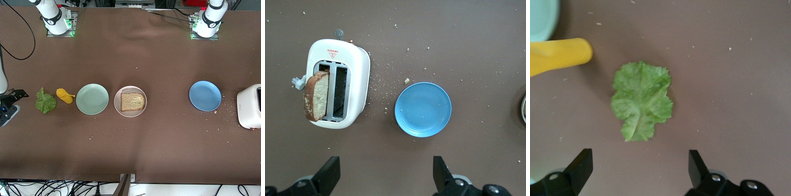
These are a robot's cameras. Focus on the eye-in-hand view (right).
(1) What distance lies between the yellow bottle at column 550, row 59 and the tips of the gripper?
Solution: 17.9 cm
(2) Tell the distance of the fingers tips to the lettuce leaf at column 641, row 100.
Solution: 14.6 cm
